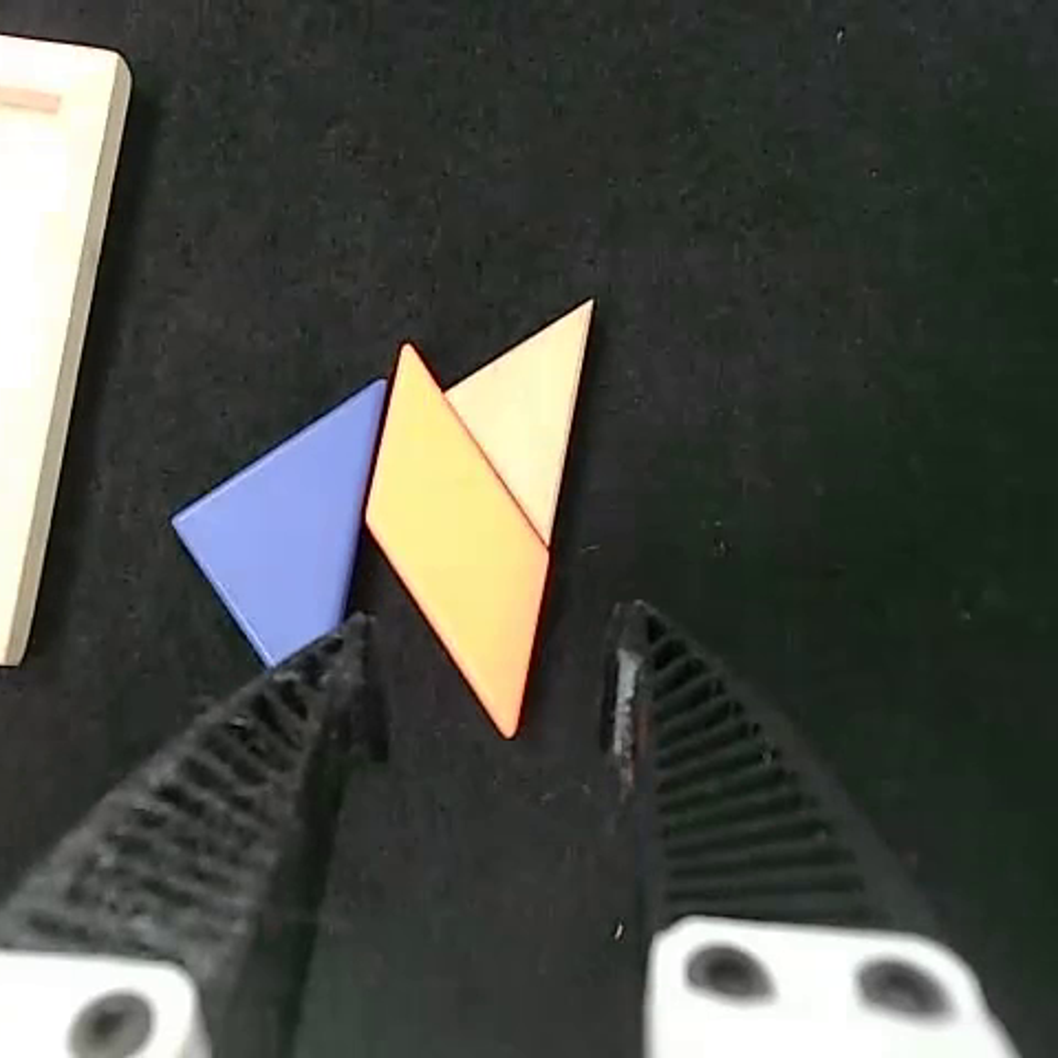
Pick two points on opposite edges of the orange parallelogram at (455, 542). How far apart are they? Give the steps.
Actual size: about 2.5 cm
Endpoints: (402, 577), (517, 503)
Size in pixels = sqrt((517 - 402)^2 + (577 - 503)^2) = 137 px
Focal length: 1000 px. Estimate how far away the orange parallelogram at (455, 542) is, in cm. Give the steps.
Depth = focal length * actual size / size in pixels = 1000 * 2.5 / 137 = 18.2 cm
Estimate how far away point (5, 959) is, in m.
0.078
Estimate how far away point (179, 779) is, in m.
0.101
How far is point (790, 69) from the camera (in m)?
0.208
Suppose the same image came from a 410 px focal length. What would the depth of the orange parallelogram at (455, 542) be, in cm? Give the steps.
Depth = focal length * actual size / size in pixels = 410 * 2.5 / 137 = 7.5 cm
